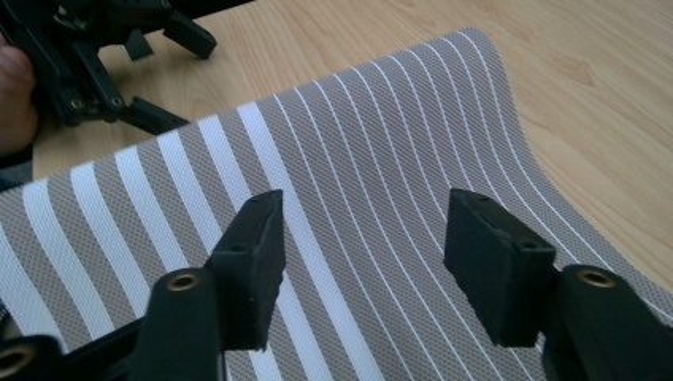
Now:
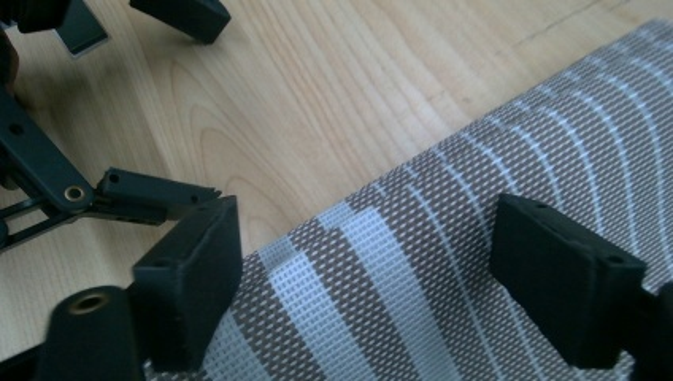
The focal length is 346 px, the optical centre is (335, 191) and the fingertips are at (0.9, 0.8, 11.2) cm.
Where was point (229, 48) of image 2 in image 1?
[220, 62]
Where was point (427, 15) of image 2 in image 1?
[339, 46]
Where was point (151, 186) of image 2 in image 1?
[153, 109]
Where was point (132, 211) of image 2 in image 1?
[141, 120]
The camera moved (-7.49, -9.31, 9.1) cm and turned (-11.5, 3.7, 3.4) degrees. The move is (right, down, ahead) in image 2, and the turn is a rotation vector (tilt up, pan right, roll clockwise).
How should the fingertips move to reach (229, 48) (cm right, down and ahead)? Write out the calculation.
Same point in image 1: (220, 62)
Lens distortion: small
With the camera's turn undone = (220, 62) rotated by (11.5, -3.7, -3.4) degrees = (170, -21)
Shift in y = -21 - 48 = -69 px
Pixels from centre = -21 - 191 = -212 px
Depth = (focal length * move down - pixels from centre * move ahead) / shift = (346 * (-9.31) - (-212) * 9.1) / (-69) = (-3221.26 - (-1929.2)) / (-69) = -1292.06 / (-69) = 18.7 cm
Right of the camera = (x - centre x) * depth / focal length = (229 - 335) * 18.7 / 346 = -5.7 cm
Down from the camera = (y - centre y) * depth / focal length = (48 - 191) * 18.7 / 346 = -7.7 cm
From the fingertips = (right, down, depth) - fingertips = (-5.7, -7.7, 18.7) - (0.9, 0.8, 11.2) = (-6.6, -8.5, 7.5) cm
If I closed now, would that point be between the fingertips? no
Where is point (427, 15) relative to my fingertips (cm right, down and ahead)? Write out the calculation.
Same point in image 1: (339, 46)
Lens distortion: small
With the camera's turn undone = (339, 46) rotated by (11.5, -3.7, -3.4) degrees = (304, -44)
Shift in x = 304 - 427 = -123 px
Pixels from centre = 304 - 335 = -31 px
Depth = (focal length * move right - pixels from centre * move ahead) / shift = (346 * (-7.49) - (-31) * 9.1) / (-123) = (-2591.54 - (-282.1)) / (-123) = -2309.44 / (-123) = 18.8 cm
Right of the camera ~ 5.1 cm
Down from the camera ~ -9.7 cm
From the fingertips = (right, down, depth) - fingertips = (5.1, -9.7, 18.8) - (0.9, 0.8, 11.2) = (4.2, -10.5, 7.6) cm
If I closed now, would that point be between the fingertips? no
